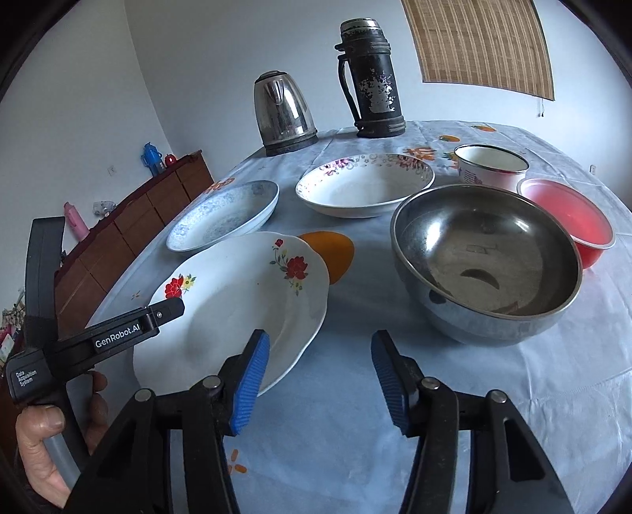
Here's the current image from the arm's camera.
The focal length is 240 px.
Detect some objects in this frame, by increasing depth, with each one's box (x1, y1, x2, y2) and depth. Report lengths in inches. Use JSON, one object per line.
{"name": "stainless steel bowl", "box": [391, 185, 582, 346], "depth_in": 5.8}
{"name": "white floral plate", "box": [134, 232, 329, 395], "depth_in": 8.2}
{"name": "white shallow bowl", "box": [454, 145, 529, 193], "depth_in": 10.1}
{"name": "white shallow bowl", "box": [295, 153, 434, 218], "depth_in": 12.5}
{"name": "white shallow bowl", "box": [166, 180, 279, 252], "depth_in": 14.1}
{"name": "silver electric kettle", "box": [254, 70, 318, 156], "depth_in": 22.2}
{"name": "blue thermos", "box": [141, 142, 166, 176], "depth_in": 72.7}

